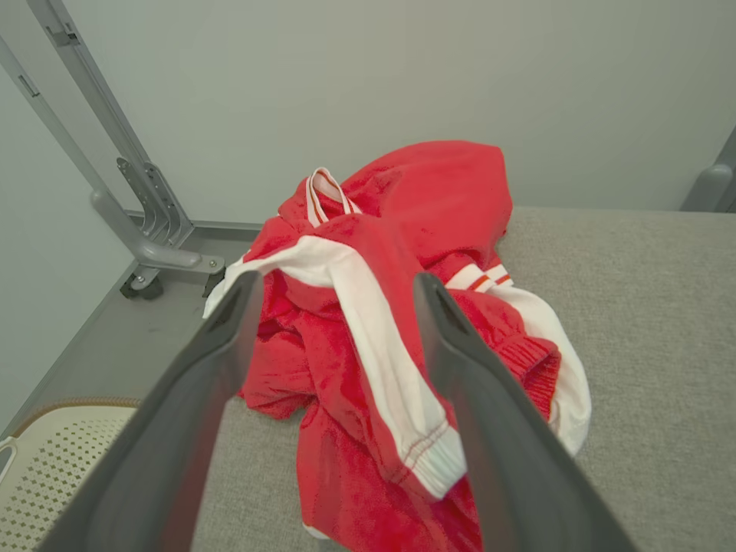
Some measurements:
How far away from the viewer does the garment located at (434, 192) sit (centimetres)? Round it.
27 centimetres
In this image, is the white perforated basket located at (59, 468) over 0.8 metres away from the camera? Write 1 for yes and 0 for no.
0
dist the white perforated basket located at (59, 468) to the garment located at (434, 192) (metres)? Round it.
0.66 metres
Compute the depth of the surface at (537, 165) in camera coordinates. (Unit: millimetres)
588 millimetres
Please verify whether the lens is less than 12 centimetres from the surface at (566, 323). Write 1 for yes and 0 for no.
0
